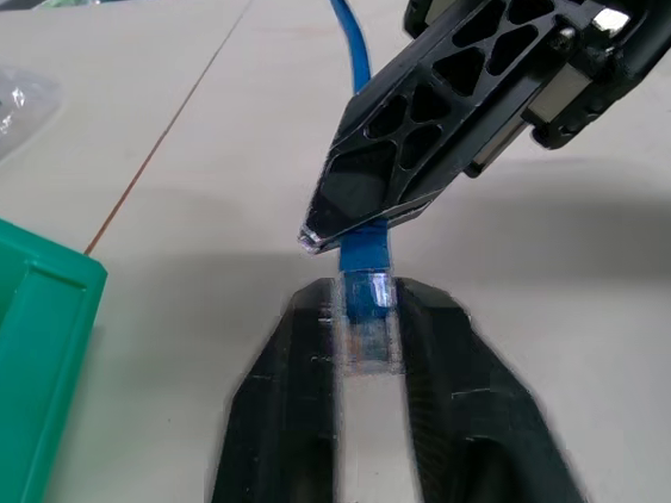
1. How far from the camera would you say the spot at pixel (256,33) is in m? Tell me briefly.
Maybe 0.448 metres.
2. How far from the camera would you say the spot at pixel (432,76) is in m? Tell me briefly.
Maybe 0.096 metres.
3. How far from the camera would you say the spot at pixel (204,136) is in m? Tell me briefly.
Maybe 0.319 metres.
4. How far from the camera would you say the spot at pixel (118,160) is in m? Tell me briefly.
Maybe 0.309 metres.
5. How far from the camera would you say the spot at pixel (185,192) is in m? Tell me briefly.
Maybe 0.274 metres.
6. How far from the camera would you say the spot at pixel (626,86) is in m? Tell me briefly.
Maybe 0.101 metres.
